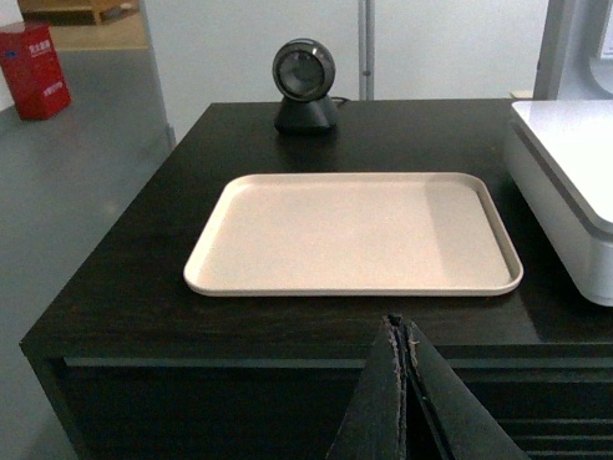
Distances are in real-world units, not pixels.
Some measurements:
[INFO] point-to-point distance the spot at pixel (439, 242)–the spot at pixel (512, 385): 15.6 centimeters.
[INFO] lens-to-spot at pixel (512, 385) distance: 38.2 centimeters.
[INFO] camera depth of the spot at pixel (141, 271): 49.2 centimeters.
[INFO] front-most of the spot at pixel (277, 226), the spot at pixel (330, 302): The spot at pixel (330, 302).
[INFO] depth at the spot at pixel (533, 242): 47.6 centimeters.
